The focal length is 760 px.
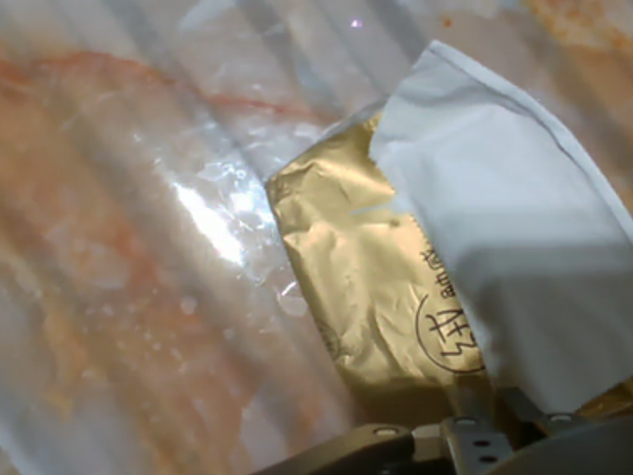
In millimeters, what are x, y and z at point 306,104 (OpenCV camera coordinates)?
(-4, -56, 320)

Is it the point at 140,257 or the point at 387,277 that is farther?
the point at 140,257

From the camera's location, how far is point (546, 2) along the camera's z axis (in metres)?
0.32

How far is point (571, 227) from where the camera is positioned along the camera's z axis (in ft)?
0.80

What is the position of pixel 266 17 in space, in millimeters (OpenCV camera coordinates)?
(-21, -92, 320)

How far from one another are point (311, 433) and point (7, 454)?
0.415 ft

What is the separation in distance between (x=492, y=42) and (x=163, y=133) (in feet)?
0.47

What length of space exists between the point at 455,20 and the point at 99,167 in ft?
0.53

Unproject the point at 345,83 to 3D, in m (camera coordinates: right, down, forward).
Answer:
(0.012, -0.065, 0.319)

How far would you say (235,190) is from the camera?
0.32 m

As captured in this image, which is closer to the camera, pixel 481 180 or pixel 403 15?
pixel 481 180

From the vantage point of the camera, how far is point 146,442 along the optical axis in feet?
1.06

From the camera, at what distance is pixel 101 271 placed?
32.4 cm

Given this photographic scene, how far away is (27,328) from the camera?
32.5 centimetres

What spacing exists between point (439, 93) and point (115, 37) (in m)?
0.15

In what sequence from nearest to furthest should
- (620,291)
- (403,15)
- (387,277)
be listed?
(620,291) → (387,277) → (403,15)

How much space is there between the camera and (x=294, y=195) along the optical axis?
26.8cm

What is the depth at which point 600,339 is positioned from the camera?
0.24m

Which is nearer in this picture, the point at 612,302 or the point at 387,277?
the point at 612,302

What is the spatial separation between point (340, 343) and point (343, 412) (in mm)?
57

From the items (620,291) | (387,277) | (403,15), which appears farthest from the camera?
(403,15)

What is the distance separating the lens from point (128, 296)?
323 millimetres

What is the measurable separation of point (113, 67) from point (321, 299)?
0.447 ft
